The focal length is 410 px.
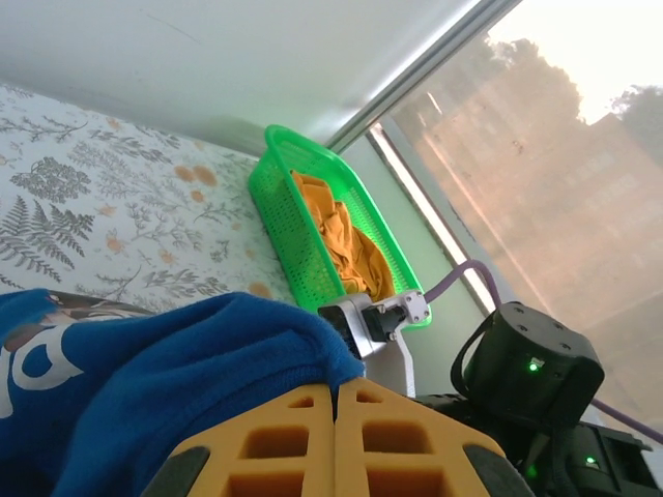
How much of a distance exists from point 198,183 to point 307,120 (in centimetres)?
28.7

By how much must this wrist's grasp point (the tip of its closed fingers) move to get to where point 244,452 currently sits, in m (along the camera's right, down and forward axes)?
(-0.015, -0.002, -0.028)

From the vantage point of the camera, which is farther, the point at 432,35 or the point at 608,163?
the point at 432,35

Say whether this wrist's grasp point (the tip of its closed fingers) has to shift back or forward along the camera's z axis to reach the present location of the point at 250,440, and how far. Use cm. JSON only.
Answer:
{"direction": "back", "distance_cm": 2.5}

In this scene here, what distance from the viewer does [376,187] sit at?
0.890 m

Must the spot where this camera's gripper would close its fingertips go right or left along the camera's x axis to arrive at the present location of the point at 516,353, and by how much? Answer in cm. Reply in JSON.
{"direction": "right", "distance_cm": 10.7}

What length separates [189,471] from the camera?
5.7cm

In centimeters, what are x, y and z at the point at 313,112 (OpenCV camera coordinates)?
(-2.6, -25.5, 76.2)

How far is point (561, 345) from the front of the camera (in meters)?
0.238

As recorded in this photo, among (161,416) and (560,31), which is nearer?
(161,416)

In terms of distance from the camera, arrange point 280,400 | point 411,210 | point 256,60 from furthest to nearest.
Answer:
1. point 411,210
2. point 256,60
3. point 280,400

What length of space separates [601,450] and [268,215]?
0.489 m

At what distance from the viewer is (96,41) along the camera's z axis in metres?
0.468

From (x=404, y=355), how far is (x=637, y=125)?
2.041 feet

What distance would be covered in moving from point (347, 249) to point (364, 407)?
24.81 inches

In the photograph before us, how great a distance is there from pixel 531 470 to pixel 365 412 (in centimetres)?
24.2

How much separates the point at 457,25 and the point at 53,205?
698 mm

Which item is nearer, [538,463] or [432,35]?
[538,463]

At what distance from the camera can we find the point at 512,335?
0.235 metres

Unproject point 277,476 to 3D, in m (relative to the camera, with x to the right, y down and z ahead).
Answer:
(-0.007, 0.033, 0.058)

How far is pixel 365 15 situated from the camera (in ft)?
2.023

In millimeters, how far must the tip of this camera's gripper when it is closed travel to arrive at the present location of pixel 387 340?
168

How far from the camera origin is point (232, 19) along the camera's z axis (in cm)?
52.1

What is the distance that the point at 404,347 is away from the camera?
260mm

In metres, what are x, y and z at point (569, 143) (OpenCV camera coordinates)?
(0.405, -0.176, 0.676)

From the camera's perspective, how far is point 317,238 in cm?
54.0

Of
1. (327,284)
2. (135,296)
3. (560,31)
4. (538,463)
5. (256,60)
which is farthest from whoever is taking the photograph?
(560,31)
